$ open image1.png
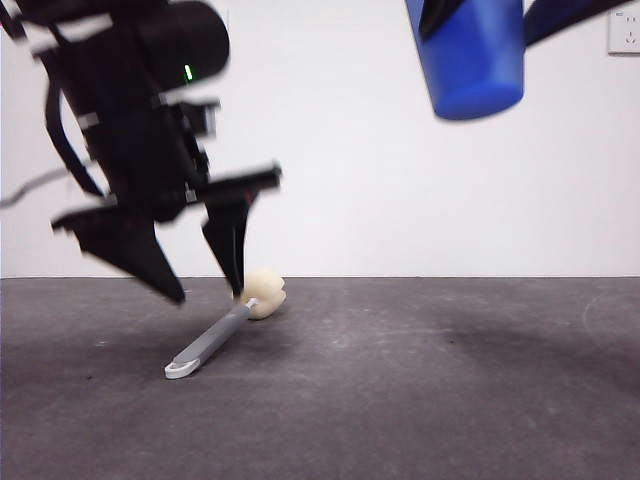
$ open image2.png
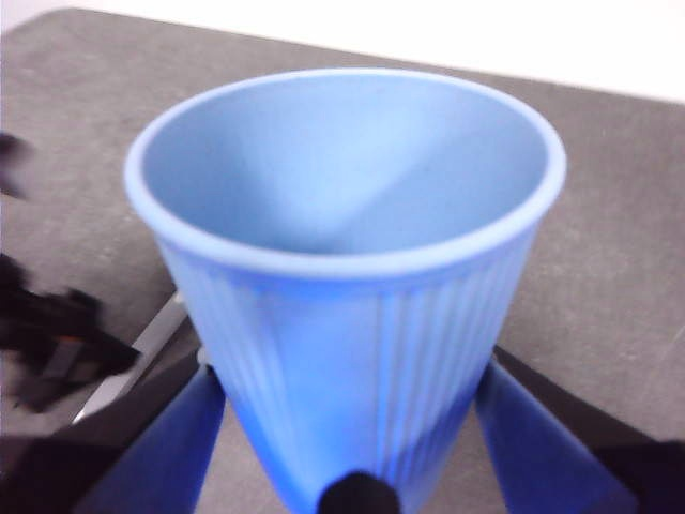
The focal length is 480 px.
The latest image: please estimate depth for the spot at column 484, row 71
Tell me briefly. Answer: Depth: 0.673 meters.
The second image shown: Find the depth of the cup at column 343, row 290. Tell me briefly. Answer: I'd say 0.061 meters.
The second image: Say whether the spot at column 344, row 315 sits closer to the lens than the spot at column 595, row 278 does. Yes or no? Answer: yes
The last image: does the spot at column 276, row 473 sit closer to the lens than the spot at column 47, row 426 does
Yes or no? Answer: yes
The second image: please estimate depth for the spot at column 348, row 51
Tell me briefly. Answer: It's about 0.720 meters away.
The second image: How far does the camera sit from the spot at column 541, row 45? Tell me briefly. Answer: It's roughly 0.627 meters from the lens.
